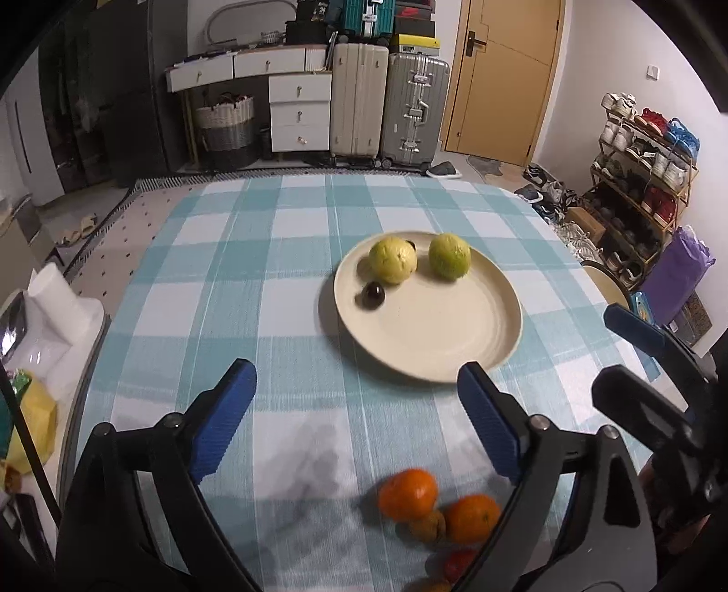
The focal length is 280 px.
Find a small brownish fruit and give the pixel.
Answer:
(428,526)

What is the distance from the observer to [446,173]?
1.797 metres

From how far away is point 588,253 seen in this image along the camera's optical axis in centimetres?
120.4

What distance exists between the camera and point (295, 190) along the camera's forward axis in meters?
0.498

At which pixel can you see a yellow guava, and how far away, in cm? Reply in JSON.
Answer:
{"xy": [392, 258], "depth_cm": 30.7}

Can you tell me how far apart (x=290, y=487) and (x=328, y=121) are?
196.9 cm

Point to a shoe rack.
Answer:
(637, 182)

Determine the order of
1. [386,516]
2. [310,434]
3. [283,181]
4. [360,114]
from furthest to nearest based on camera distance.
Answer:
1. [360,114]
2. [283,181]
3. [310,434]
4. [386,516]

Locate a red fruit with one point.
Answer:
(460, 565)

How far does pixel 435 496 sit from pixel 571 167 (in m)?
2.824

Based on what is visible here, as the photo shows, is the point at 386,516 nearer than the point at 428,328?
Yes

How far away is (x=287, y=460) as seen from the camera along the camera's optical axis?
198 mm

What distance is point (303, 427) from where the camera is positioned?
220mm

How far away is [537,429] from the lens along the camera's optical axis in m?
0.065

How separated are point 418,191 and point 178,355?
0.498m

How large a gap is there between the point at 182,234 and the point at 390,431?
0.420 m

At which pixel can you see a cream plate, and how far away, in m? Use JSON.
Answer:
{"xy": [437, 333], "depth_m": 0.298}

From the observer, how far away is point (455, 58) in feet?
5.304

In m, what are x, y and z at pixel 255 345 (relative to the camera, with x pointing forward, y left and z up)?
(0.274, 0.107, -0.062)

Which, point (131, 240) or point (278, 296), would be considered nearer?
point (278, 296)

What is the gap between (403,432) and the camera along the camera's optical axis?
22.3 cm

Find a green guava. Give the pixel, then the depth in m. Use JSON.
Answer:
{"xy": [449, 256], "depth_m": 0.326}

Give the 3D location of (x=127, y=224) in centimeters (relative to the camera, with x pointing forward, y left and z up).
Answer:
(132.0, 148.1, 39.9)
